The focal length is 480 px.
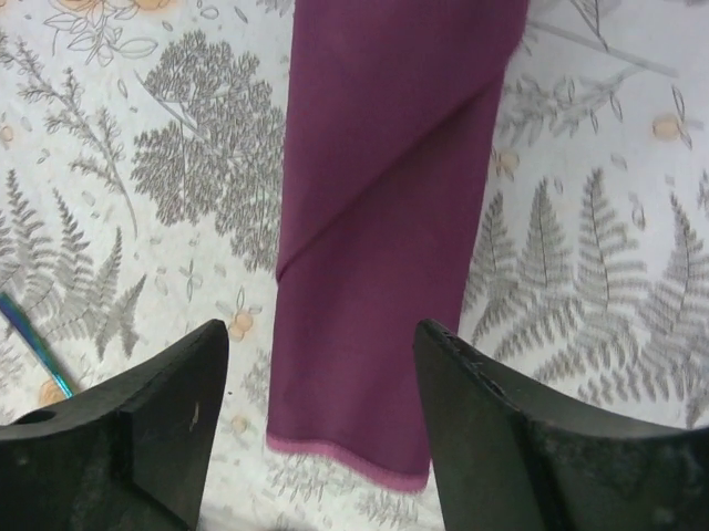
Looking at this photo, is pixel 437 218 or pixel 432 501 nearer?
pixel 437 218

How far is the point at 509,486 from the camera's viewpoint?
76 millimetres

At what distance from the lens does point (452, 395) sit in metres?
0.106

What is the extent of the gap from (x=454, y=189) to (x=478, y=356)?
0.103 m

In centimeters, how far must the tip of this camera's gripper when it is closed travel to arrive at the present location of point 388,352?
7.2

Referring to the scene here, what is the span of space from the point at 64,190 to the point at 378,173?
0.552ft

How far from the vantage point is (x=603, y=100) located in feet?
0.619

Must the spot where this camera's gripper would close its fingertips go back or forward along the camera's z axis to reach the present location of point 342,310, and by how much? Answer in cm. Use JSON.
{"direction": "forward", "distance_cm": 6.6}

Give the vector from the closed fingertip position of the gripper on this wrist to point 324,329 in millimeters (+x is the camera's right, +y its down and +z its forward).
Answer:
(-3, 9, 68)

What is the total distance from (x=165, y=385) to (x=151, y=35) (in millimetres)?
191

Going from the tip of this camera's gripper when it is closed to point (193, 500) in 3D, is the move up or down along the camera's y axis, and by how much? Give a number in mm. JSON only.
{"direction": "down", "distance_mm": 35}

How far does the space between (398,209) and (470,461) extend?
125 mm

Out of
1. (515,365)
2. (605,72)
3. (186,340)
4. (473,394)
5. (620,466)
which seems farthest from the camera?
(515,365)

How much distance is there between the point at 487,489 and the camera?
0.085 metres

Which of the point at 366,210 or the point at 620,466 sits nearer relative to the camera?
the point at 620,466

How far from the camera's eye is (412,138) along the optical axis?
0.196 metres

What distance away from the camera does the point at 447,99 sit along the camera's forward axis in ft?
0.625

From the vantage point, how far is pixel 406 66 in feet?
0.619

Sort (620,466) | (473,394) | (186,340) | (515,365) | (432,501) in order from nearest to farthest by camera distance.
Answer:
(620,466) → (473,394) → (186,340) → (515,365) → (432,501)

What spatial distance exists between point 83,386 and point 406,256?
203 millimetres

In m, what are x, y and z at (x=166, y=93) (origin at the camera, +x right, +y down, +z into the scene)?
(-0.089, -0.082, 0.222)

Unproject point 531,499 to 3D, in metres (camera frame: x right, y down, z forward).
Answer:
(0.024, 0.032, 0.067)

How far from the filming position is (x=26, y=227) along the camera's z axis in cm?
25.2

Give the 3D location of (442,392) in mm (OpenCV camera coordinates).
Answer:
(21, 30, 115)

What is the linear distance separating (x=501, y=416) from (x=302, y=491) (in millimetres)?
203

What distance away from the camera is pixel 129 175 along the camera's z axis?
0.234 m

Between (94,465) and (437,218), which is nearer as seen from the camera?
(94,465)
